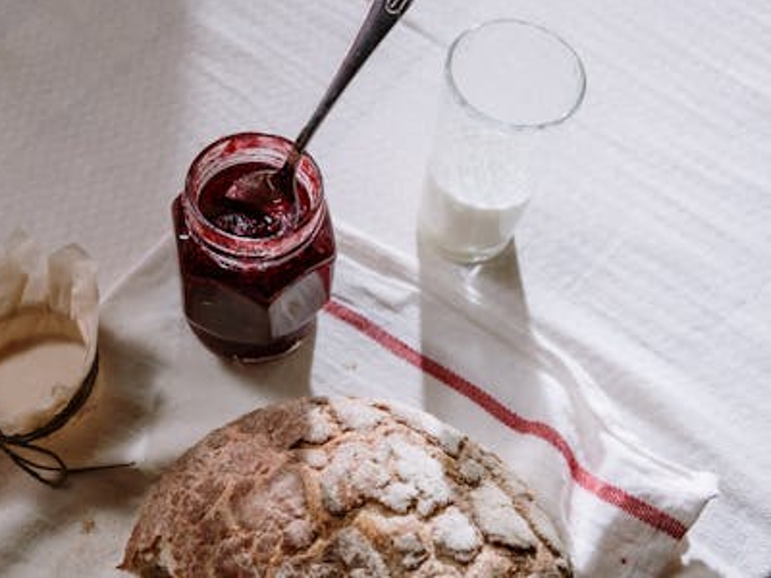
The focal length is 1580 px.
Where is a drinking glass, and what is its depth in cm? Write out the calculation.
Location: (494, 133)
Edge pixels: (450, 259), (532, 24)
Size in pixels = sqrt((532 - 450)^2 + (259 - 24)^2) = 249 px
Actual size: about 11.8 cm
Depth = focal length * actual size / size in pixels = 1580 * 11.8 / 249 = 74.9 cm
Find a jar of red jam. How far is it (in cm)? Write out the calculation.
Location: (251, 251)
Edge pixels: (241, 133), (261, 359)
Size in pixels = sqrt((261 - 241)^2 + (359 - 133)^2) = 227 px
Actual size: about 10.1 cm
Depth = focal length * actual size / size in pixels = 1580 * 10.1 / 227 = 70.3 cm
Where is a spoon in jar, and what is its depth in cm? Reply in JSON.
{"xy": [361, 49], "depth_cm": 68.5}
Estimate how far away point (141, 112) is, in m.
0.820
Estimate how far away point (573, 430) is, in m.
0.735
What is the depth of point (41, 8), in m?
0.854
